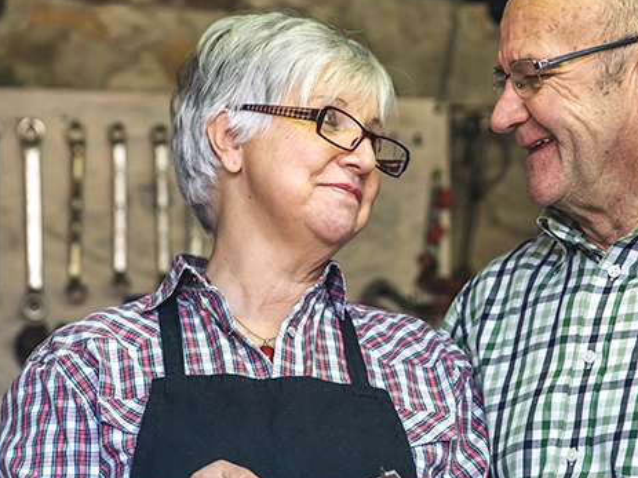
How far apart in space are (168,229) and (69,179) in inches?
14.0

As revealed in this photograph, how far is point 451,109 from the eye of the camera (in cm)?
485

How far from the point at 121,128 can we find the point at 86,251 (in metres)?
0.41

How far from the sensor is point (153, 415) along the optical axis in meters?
1.81

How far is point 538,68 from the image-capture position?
2.06 m

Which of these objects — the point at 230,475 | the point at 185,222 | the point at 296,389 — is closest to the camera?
the point at 230,475

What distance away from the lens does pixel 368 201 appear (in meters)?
2.08

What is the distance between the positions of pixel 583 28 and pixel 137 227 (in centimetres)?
248

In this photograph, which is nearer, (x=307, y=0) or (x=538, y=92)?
(x=538, y=92)

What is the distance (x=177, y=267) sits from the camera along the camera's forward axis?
2.00 metres

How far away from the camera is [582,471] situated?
1.92 metres

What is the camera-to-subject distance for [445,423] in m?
1.99

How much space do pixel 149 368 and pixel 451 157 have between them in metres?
3.07

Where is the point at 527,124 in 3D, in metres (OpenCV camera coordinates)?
(0.33, -0.18, 2.11)

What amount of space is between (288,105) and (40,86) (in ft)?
8.56

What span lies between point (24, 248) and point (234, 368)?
244 cm

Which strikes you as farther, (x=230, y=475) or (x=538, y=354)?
(x=538, y=354)

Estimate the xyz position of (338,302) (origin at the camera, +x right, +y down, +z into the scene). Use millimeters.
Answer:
(30, 99, 2091)

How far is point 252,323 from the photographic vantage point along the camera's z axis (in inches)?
79.5

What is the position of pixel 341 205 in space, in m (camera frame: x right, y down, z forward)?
(0.03, -0.05, 2.01)

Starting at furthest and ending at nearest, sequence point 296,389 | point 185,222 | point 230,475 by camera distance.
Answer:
point 185,222 > point 296,389 > point 230,475

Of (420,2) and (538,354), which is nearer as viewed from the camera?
(538,354)

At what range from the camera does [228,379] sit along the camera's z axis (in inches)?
73.4
